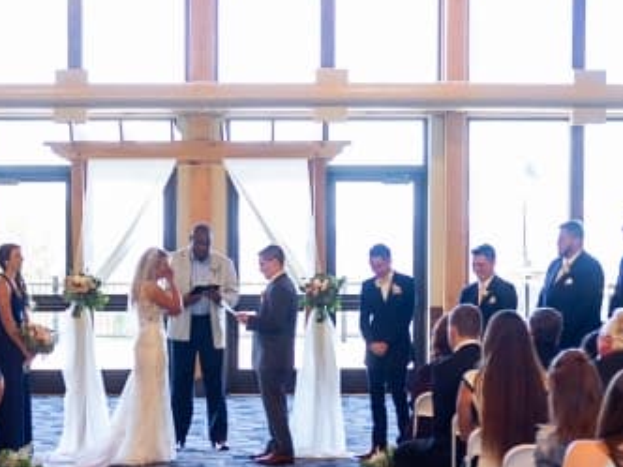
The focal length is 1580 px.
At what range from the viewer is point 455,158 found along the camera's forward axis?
1531cm

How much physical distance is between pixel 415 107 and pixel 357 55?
6.72ft

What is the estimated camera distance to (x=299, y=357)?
11937 mm

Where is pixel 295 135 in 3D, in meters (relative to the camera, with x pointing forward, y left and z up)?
(15.27, 0.16, 0.93)

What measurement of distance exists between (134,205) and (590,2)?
571 cm

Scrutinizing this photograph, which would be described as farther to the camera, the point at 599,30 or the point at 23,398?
the point at 599,30

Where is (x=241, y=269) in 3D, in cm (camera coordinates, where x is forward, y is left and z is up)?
(1509, 67, -34)

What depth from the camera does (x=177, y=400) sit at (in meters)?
11.4

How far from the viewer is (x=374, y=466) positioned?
8607 millimetres

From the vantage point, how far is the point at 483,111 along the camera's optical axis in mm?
14080

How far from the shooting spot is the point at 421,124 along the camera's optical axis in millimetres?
15584

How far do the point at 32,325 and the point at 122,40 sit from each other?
618 centimetres

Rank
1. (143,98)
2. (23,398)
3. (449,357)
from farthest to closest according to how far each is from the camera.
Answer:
1. (143,98)
2. (23,398)
3. (449,357)

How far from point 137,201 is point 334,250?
3535 mm

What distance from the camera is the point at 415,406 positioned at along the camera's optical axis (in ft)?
28.0

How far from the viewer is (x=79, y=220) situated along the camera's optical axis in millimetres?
12122

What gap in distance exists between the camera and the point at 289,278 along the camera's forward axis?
11.3 meters

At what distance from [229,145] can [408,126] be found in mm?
3472

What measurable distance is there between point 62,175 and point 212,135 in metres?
1.62

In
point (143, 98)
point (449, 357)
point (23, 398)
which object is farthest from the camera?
point (143, 98)

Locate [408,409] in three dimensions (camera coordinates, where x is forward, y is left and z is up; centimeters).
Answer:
(1077, -66, -120)

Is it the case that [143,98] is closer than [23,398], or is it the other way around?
[23,398]
